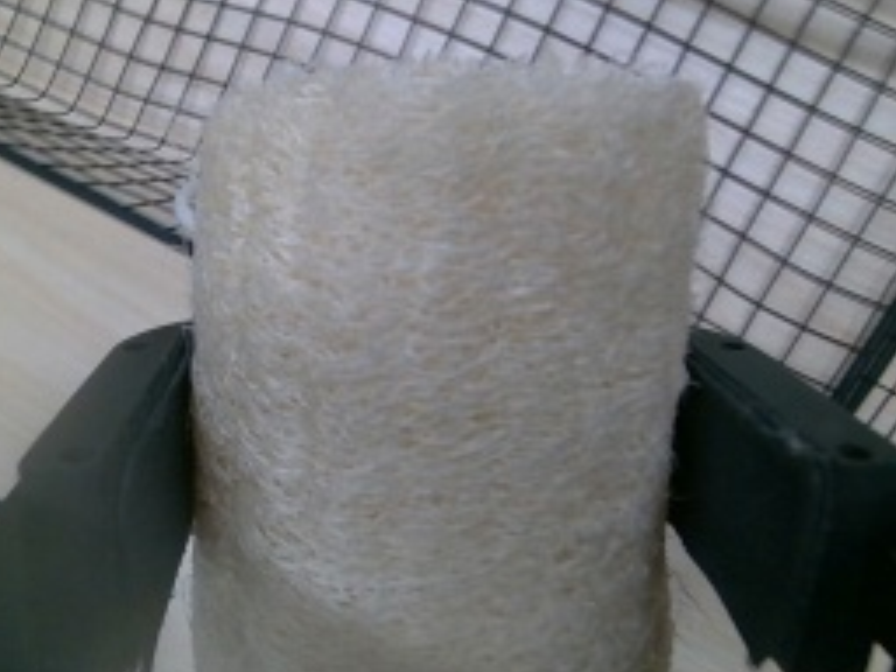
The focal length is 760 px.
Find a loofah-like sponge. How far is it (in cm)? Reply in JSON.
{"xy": [446, 204], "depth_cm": 6.7}
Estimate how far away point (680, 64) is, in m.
0.22
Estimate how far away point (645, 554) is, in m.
0.08
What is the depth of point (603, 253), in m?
0.07
